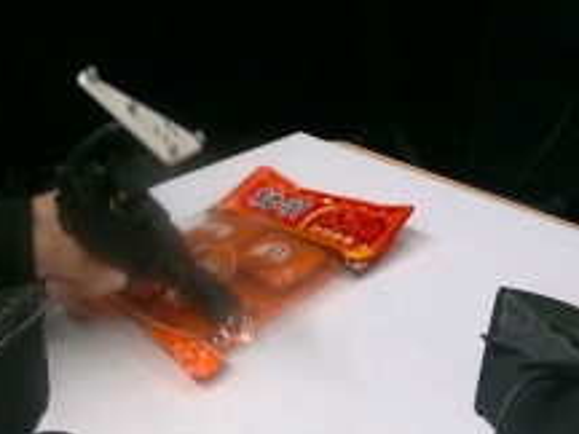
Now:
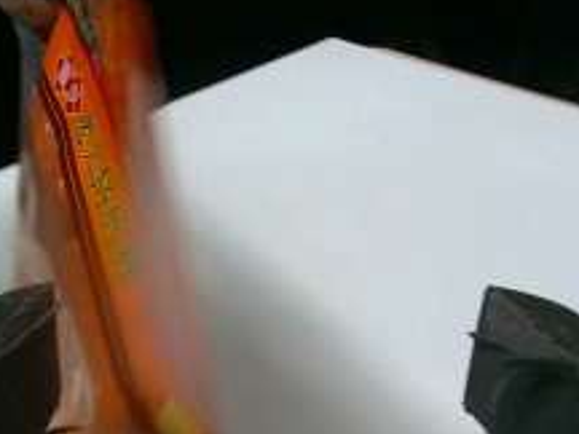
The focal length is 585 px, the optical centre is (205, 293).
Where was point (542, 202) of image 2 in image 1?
[466, 282]
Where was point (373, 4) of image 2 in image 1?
[347, 95]
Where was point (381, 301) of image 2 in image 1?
[327, 364]
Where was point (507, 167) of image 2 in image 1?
[440, 252]
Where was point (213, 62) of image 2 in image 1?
hidden
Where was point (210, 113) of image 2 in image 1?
[190, 198]
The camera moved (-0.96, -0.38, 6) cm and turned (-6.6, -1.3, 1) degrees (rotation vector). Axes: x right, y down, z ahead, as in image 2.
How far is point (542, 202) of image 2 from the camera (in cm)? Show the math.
Same point in image 1: (466, 282)
Lens distortion: small
Without the rotation = (466, 282) rotated by (6.6, 1.3, -1) degrees = (484, 209)
Disparity in x = 484 − 542 = -58 px
Pixels from centre = 484 − 205 = 279 px
Depth = (focal length × move right − pixels from centre × move ahead) ÷ disparity = (585 × (-0.96) − 279 × 6) ÷ (-58) = (-561.6 − 1674) ÷ (-58) = -2235.6 ÷ (-58) = 38.5 cm
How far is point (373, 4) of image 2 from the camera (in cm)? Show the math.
Same point in image 1: (347, 95)
Lens distortion: small
Without the rotation = (347, 95) rotated by (6.6, 1.3, -1) degrees = (364, 12)
Disparity in x = 364 − 373 = -9 px, too small to triangulate
Depth by eye ≈ 144.7 cm
